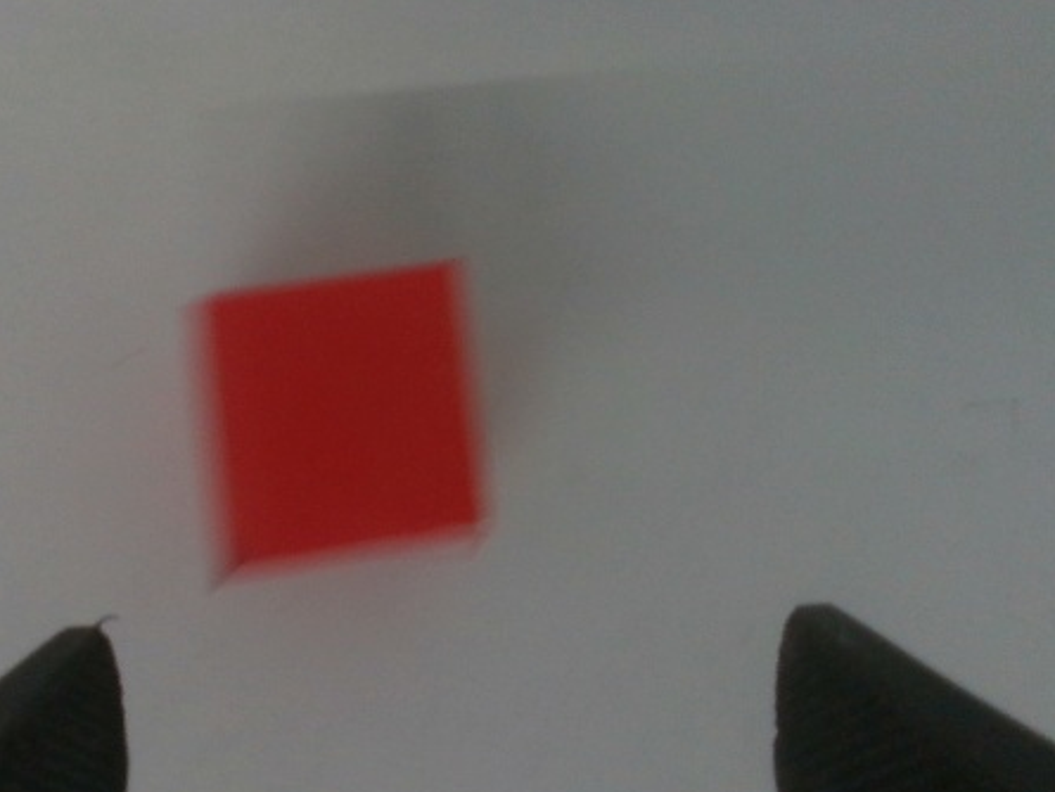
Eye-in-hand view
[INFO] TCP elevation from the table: 12.8 cm
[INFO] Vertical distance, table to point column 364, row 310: 4.9 cm
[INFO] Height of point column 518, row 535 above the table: 0.0 cm
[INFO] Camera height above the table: 24.7 cm
